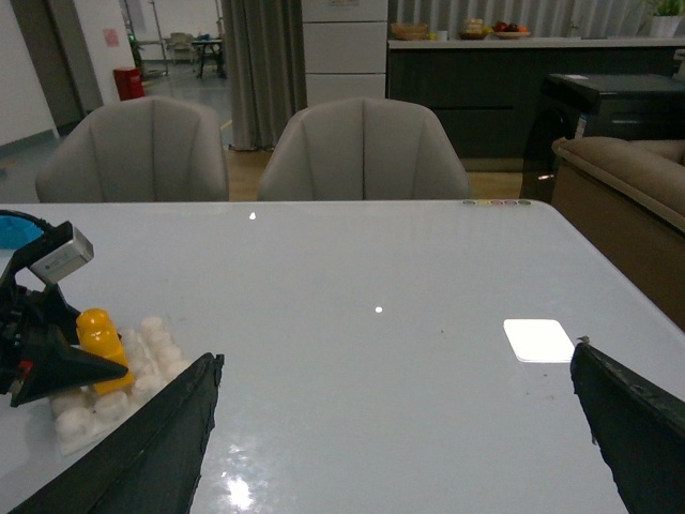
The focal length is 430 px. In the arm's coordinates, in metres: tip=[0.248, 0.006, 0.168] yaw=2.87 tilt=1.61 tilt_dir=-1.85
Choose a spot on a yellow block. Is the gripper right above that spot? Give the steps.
Yellow block: pixel (105, 341)
Going straight down, the gripper lands: below the image
Gap right in the image ≈ -0.230 m
Gap up in the image ≈ 0.229 m
Image right, in the arm's axes = (cos(yaw), sin(yaw)) = (cos(2.87), sin(2.87)) = (-0.963, 0.268)
Image up, in the arm's axes = (-sin(yaw), cos(yaw)) = (-0.268, -0.963)
Move = gap right * image right + gap up * image up = -0.230 * (-0.963, 0.268) + 0.229 * (-0.268, -0.963) = (0.160, -0.282) m
New position = tip + move = (0.248, 0.006) + (0.160, -0.282) = (0.408, -0.276) m
Length of the move = sqrt(0.160^2 + (-0.282)^2) = 0.324 m
Lined up (within 0.02 m)? 0.324 >= 0.02, so no
